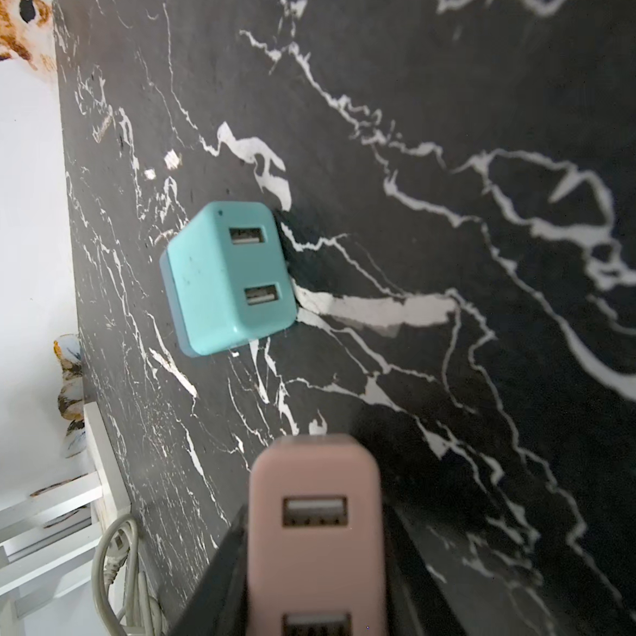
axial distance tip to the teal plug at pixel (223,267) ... 0.041 metres
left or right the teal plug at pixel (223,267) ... left
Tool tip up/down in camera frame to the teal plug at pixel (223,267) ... up
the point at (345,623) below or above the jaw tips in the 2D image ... below
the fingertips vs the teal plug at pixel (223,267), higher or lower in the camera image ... lower
